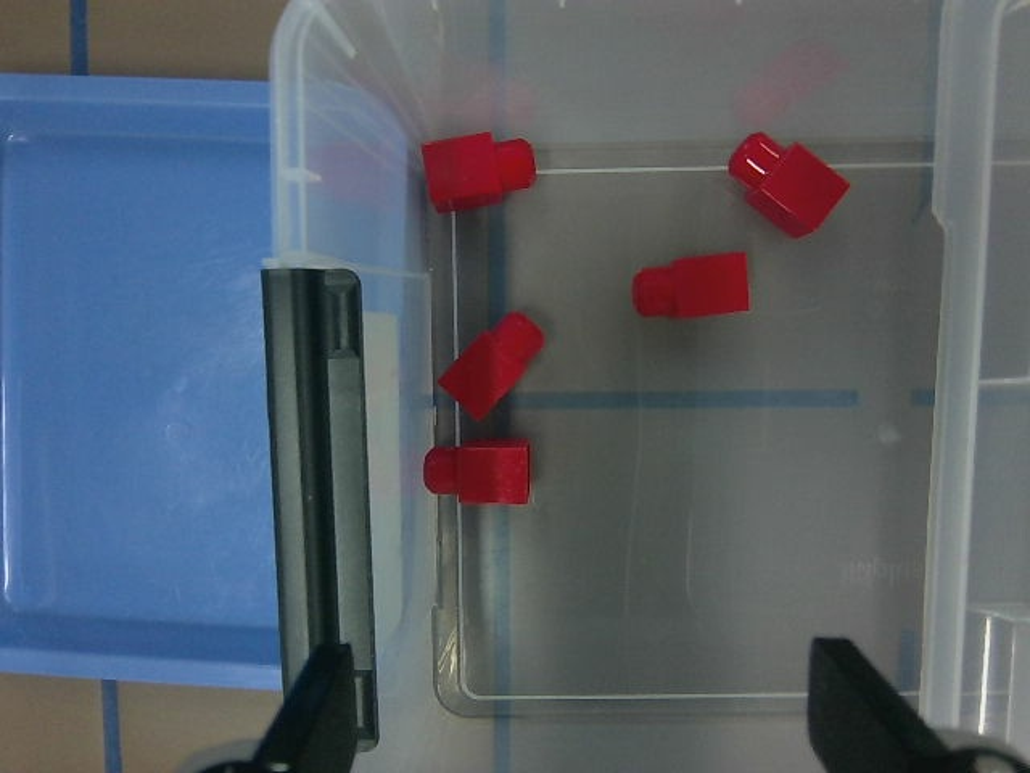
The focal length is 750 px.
I need the length of the red block at column 792, row 186.
=> ~2.3 in
i need the depth for the red block at column 792, row 186
=> ~15.0 in
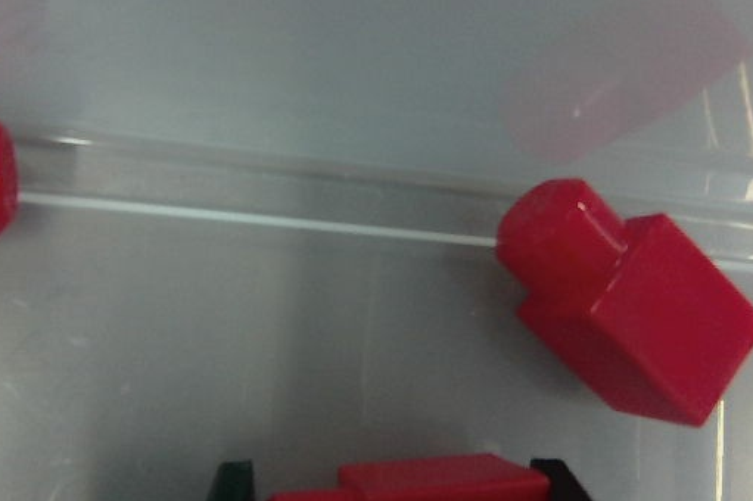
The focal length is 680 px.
i need the depth for the red block at column 625, row 301
=> ~5.7 in
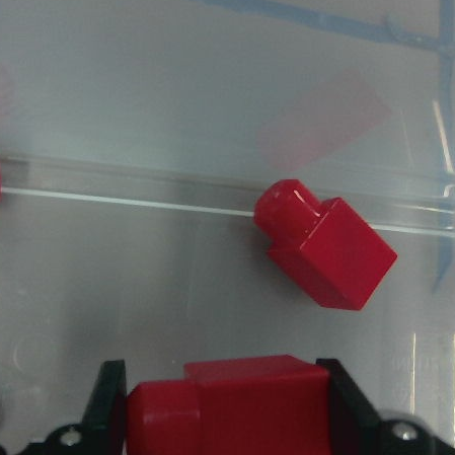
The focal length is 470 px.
i need the depth for the red block at column 325, row 246
=> ~7.5 in
